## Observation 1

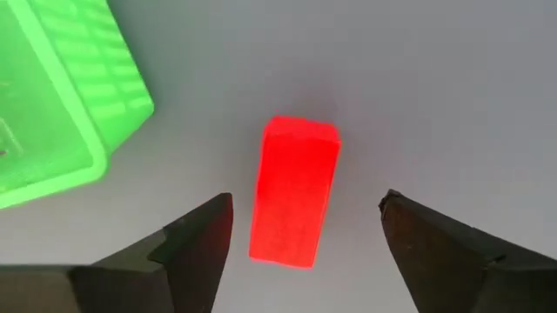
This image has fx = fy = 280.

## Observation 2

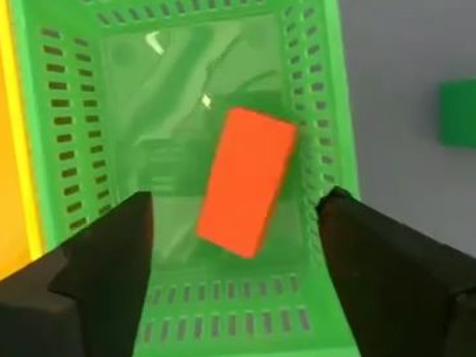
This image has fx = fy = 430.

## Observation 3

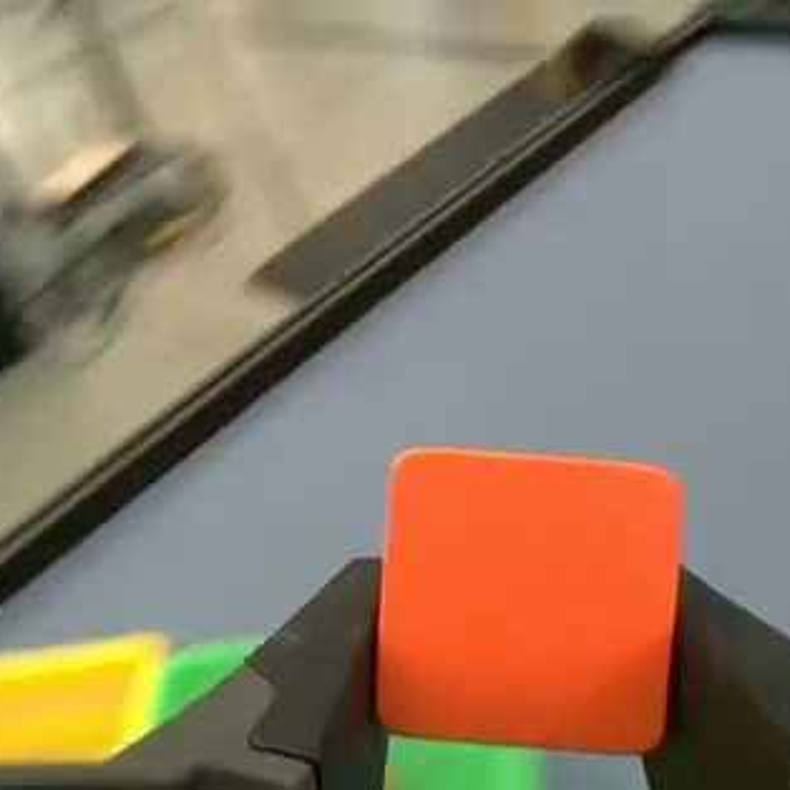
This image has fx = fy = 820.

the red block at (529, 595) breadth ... 1.2 in
